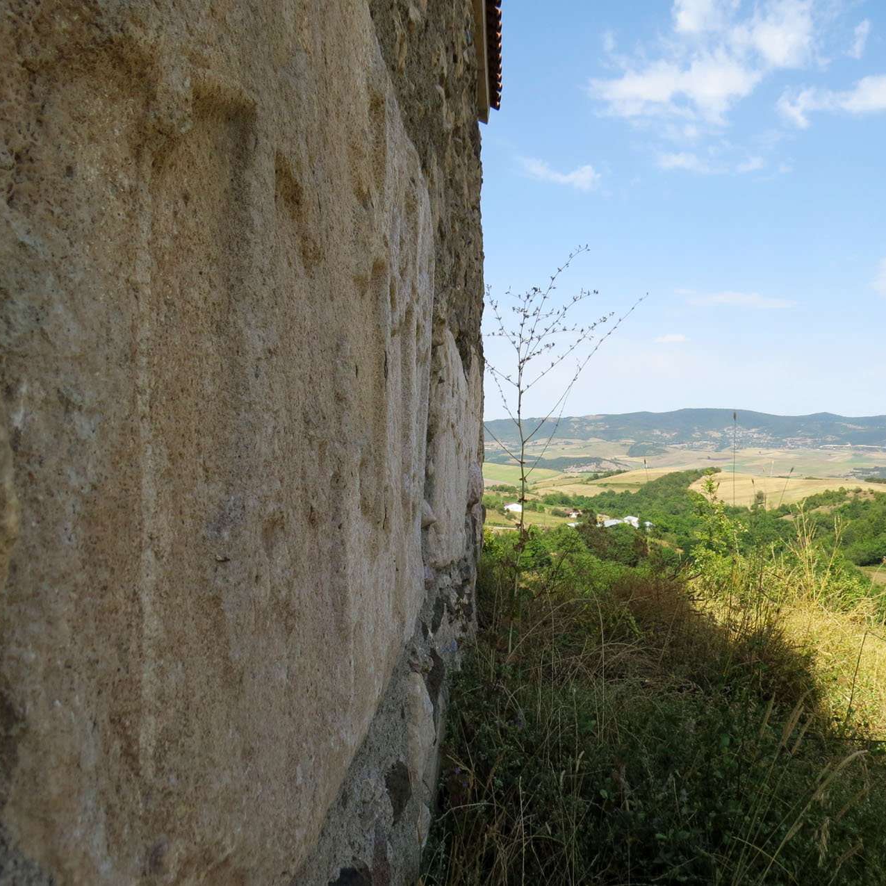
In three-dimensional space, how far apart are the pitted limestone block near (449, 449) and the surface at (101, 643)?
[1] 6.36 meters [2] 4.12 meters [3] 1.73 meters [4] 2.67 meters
[4] 2.67 meters
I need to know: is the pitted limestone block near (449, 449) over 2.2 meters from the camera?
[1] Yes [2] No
[1] Yes
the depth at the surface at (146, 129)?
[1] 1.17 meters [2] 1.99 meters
[2] 1.99 meters
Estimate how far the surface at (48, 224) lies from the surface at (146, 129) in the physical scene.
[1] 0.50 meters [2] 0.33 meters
[2] 0.33 meters
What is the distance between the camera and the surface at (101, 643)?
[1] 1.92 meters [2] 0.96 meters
[1] 1.92 meters
